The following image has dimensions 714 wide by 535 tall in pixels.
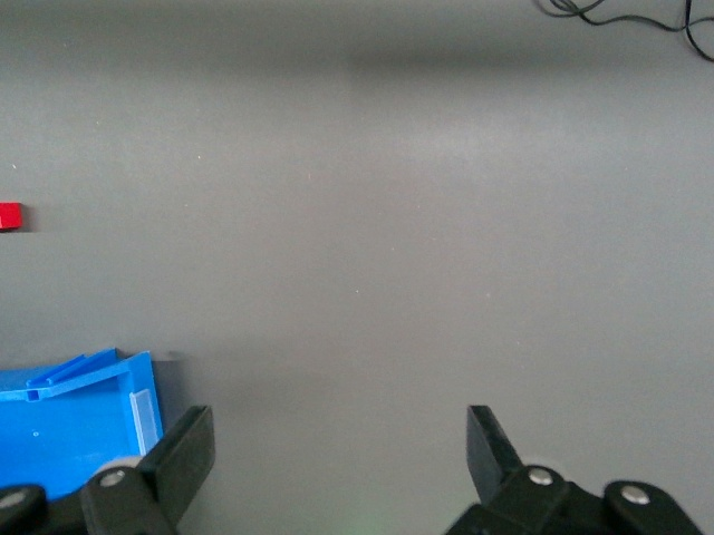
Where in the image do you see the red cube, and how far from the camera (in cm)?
(10, 216), 59.8 cm

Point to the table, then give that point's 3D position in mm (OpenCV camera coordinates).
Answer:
[340,428], at (-29, 244, 659)

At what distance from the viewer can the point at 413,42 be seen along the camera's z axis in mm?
580

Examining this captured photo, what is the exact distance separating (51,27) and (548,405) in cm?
88.5

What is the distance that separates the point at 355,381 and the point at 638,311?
0.432 meters

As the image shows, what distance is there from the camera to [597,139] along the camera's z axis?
23.52 inches

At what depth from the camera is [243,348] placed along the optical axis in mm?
640

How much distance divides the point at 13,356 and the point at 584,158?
0.882m

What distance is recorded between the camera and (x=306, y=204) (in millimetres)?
611

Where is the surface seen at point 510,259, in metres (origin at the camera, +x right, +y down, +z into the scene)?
(0.217, -0.015, 0.622)

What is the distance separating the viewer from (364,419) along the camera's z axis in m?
0.657

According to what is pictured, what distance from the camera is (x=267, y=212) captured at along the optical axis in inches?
24.11

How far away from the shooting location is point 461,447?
663mm

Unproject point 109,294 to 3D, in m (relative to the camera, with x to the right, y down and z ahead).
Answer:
(-0.367, 0.038, 0.629)

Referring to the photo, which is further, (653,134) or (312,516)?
(312,516)

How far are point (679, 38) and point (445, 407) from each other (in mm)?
607

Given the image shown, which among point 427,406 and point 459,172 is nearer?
point 459,172

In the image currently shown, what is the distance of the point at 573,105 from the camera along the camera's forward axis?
23.26 inches
